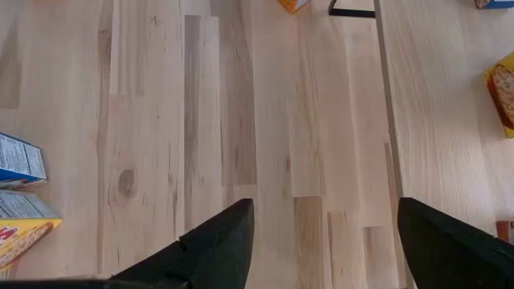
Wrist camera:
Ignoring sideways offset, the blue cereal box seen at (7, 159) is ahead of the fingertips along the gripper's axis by 18.1 centimetres.
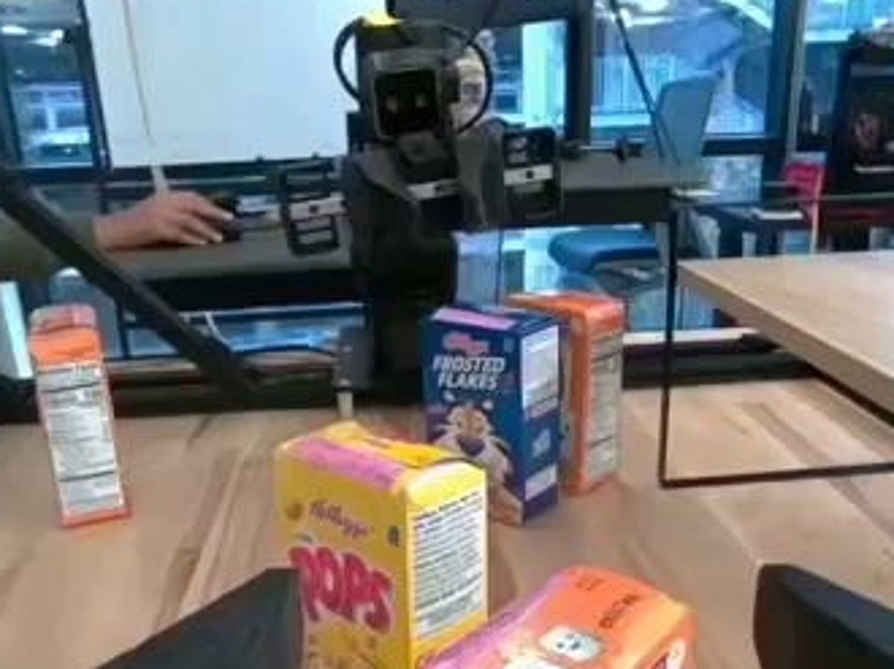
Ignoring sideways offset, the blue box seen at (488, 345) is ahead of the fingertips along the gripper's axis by 39.3 centimetres.
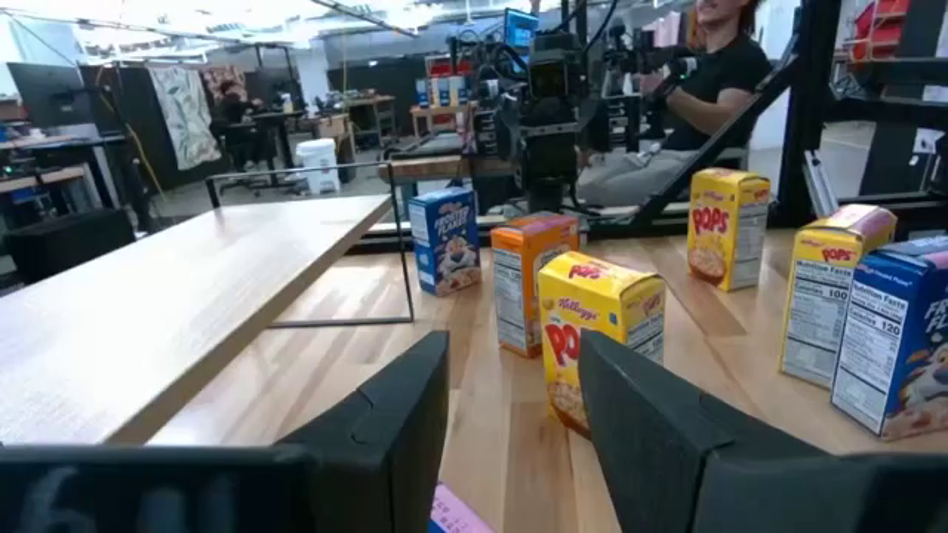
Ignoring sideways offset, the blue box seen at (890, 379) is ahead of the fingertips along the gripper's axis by 15.9 centimetres.
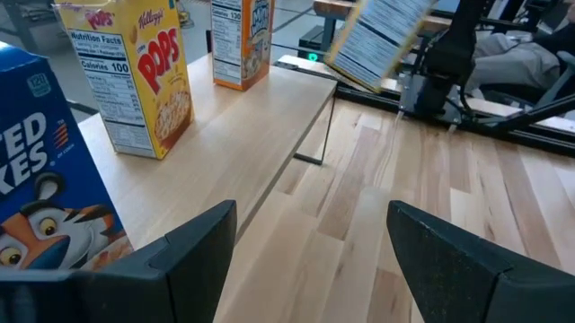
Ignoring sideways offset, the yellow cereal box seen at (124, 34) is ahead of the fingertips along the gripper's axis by 9.6 centimetres.
